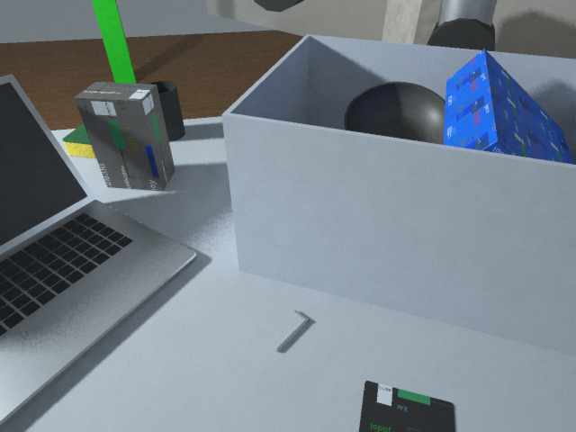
Operator: Along the camera's depth axis, how much farther is the box at (128,134) than the hex key at (294,331) (cm)? Leave out the unit.
Robot: 14.7
Operator: How far away from the viewer does the point at (260,93) sit (cm)? Leave out the unit.
Robot: 42.9
Operator: how far away is the point at (308,81) from the camera in this shot
Answer in cm. Leave out the unit.
Robot: 61.8
Operator: Is the point at (92,108) further back in the scene than the point at (62,274)?
Robot: Yes
Operator: Can you measure the box at (128,134) to the point at (260,93) (cm)? Leave out the unit.
Robot: 25.5
Operator: Tell me: the point at (431,416) or the point at (1,126), which is nearer the camera?
Robot: point at (431,416)
Operator: what depth is the point at (539,151) at
Answer in cm. Leave out the unit.
Robot: 38.7
